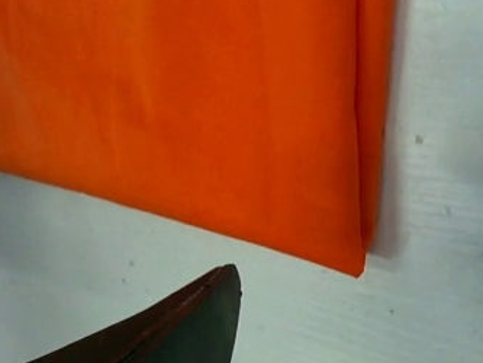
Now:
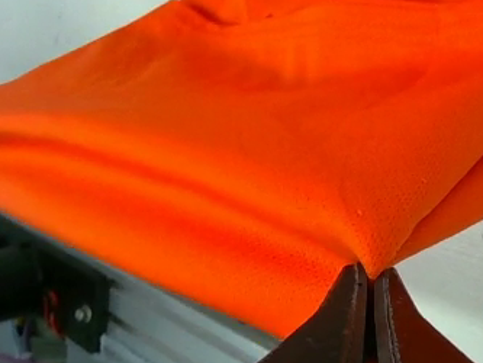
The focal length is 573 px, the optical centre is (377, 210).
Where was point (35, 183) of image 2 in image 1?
out of view
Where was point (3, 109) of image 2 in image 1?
out of view
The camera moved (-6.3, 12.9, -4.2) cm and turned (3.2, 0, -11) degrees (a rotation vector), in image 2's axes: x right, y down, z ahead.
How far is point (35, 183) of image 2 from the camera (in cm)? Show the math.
Same point in image 1: out of view, so can't triangulate
Depth by eye ≈ 24.9 cm
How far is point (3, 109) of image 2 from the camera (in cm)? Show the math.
Same point in image 1: out of view, so can't triangulate
Depth by eye ≈ 26.8 cm
